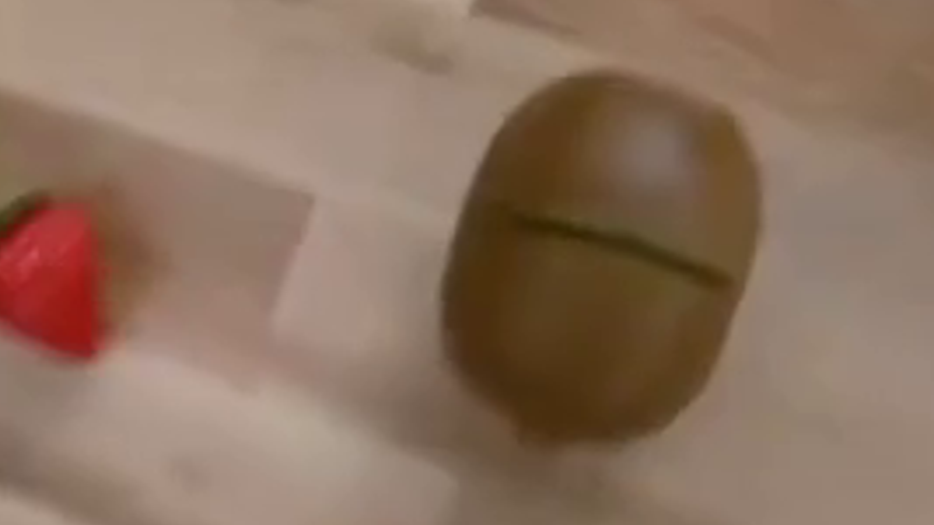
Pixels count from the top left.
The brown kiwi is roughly 4.9 cm across.
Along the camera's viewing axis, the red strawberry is 23.0 cm out.
